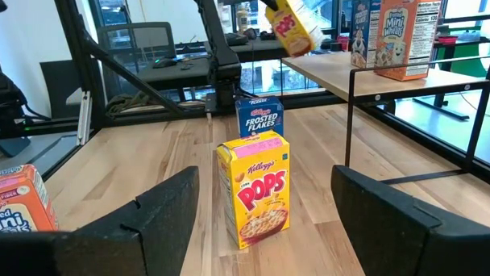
Input: Which item is closer to the fingertips of the robot's gripper, the yellow cereal box located at (253,156) or the blue cereal box located at (259,110)?
Output: yellow cereal box
Input: right or left: where does the orange box located at (17,211) have to go to get to the yellow cereal box located at (253,156)?
Output: right
Input: Looking from the yellow cereal box located at (253,156) in the image, is the orange box located at (17,211) up or down?
Output: down
Input: Picture the gripper moving 20 cm forward the way it points: would its fingertips end up past the orange box located at (17,211)?
Output: yes
